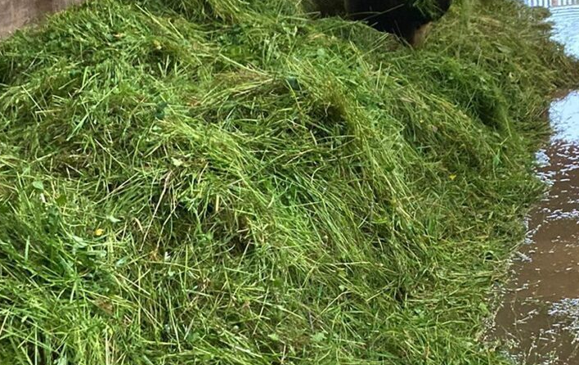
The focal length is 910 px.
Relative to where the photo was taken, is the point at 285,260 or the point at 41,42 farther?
the point at 41,42

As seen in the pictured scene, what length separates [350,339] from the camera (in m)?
3.53

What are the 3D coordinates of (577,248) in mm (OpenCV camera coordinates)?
(1411, 323, 4365)

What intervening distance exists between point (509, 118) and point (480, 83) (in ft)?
1.03

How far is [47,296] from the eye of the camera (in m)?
3.12

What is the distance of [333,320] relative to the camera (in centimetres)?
354

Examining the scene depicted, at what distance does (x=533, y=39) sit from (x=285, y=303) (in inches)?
195

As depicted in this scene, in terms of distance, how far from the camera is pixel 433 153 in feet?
16.3

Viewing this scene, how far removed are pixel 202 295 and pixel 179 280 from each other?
10 centimetres

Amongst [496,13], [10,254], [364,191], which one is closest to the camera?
[10,254]

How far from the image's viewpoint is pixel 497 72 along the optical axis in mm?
6383

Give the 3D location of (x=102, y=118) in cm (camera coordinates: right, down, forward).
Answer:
(-78, -27, 391)

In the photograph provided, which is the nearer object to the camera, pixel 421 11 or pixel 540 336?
pixel 540 336

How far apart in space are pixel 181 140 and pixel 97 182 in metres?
0.39

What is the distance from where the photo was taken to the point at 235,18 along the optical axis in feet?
17.8

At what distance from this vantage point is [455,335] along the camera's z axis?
366 cm

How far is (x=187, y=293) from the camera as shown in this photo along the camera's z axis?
11.0 feet

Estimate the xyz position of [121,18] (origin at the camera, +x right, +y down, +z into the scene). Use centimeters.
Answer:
(-89, -87, 496)

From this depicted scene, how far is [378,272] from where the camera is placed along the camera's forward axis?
3.92 metres

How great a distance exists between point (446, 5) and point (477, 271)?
3.30 m

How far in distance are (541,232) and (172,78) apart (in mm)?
2004

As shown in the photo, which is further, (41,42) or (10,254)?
(41,42)

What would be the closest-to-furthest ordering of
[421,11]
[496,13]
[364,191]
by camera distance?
[364,191] → [421,11] → [496,13]
